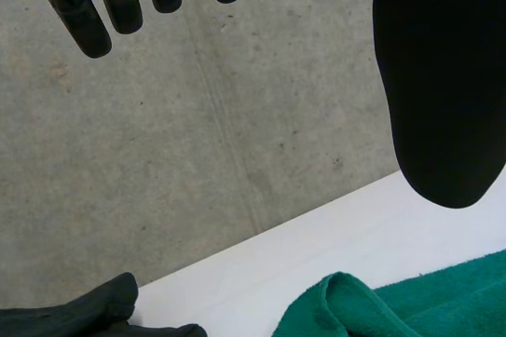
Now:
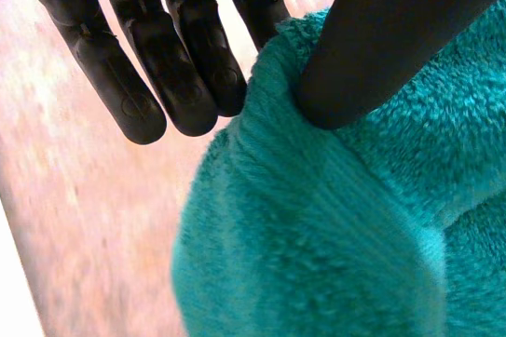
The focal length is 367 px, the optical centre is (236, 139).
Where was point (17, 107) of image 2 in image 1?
out of view
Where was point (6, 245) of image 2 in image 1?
out of view
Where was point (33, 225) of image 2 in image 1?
out of view
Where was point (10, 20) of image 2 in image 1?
out of view
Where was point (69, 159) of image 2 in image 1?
out of view
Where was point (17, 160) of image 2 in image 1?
out of view
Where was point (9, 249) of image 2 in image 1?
out of view
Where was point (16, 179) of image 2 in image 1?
out of view
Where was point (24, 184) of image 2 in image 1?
out of view
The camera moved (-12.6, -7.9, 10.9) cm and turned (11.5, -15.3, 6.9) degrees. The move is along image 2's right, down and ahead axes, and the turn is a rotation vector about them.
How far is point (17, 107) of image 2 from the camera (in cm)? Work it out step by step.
Match in image 1: out of view, so can't triangulate
Estimated depth ≈ 56.2 cm
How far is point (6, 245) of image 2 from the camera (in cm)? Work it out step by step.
Match in image 1: out of view, so can't triangulate
Estimated depth ≈ 52.0 cm
